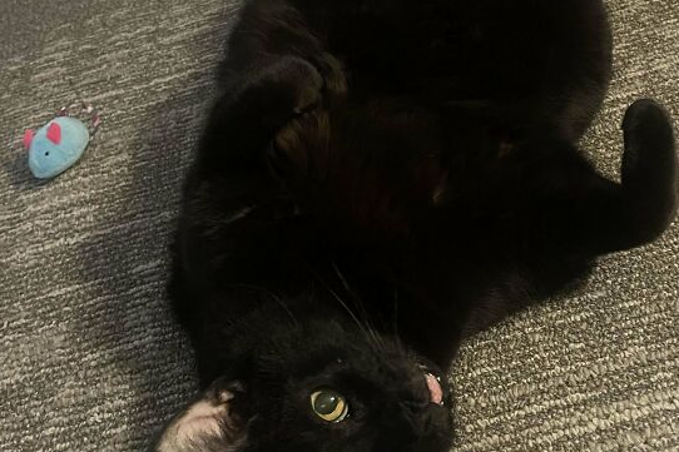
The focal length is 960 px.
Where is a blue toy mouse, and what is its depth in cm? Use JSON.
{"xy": [58, 144], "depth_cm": 62.2}
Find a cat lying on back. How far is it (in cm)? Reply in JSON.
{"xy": [397, 174], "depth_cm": 49.1}
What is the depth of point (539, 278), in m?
0.493
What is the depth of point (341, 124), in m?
0.502
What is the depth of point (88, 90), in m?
0.664
